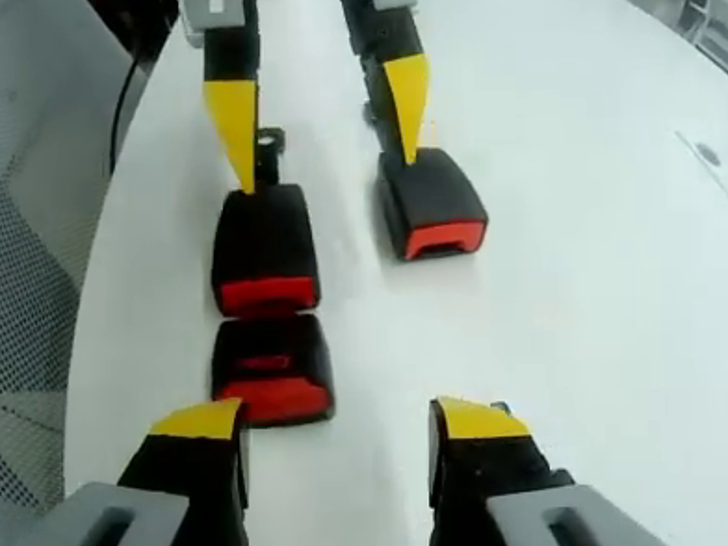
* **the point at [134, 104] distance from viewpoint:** 29.7 centimeters
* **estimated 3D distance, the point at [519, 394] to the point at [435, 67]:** 30.8 centimeters
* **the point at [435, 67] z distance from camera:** 34.4 centimeters
